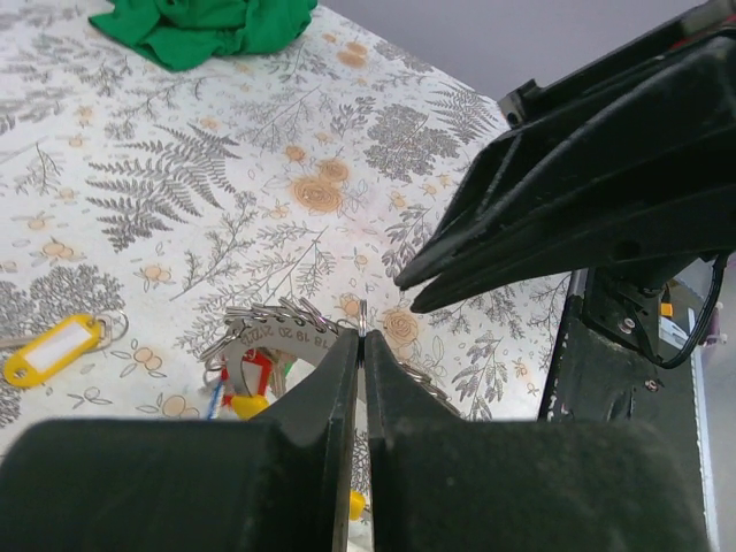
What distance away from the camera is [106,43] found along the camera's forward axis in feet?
1.405

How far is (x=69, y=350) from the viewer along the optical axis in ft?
0.774

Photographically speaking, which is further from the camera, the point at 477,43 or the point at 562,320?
the point at 477,43

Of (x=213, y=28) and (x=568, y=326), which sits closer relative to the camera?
(x=568, y=326)

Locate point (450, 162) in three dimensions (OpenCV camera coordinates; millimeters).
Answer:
(86, -130, 486)

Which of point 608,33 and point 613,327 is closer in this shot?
point 613,327

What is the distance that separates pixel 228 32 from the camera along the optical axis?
487 mm

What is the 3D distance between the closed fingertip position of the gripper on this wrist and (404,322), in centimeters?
17.9

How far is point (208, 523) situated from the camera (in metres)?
0.030

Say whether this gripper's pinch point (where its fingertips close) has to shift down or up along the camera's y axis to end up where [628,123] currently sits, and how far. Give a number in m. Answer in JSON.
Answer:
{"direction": "up", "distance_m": 0.065}

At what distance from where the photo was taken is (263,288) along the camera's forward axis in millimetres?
306

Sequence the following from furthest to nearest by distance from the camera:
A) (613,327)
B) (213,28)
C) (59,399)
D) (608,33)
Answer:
(608,33) → (213,28) → (613,327) → (59,399)

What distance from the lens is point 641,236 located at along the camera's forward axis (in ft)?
0.463

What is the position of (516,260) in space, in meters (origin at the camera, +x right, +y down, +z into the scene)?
(0.053, -0.008, 0.161)

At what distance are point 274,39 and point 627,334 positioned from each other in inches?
18.40

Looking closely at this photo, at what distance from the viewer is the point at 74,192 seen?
1.005ft

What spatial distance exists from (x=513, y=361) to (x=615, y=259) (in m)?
0.198

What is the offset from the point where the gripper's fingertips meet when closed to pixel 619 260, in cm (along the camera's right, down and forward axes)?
(8.8, -2.6, 0.1)

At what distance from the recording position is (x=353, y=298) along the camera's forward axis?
325 mm

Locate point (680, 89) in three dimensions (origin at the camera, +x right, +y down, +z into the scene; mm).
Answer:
(83, -52, 118)

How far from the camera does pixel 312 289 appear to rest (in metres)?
0.319

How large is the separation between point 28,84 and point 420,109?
0.388 meters

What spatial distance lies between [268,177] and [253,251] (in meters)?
0.086

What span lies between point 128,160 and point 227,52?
20.4cm

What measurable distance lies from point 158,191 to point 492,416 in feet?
0.948

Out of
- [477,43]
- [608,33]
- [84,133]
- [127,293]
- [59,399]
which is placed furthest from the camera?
[477,43]

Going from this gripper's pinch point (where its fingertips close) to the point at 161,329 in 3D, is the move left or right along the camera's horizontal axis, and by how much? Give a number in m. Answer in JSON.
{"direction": "left", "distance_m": 0.120}
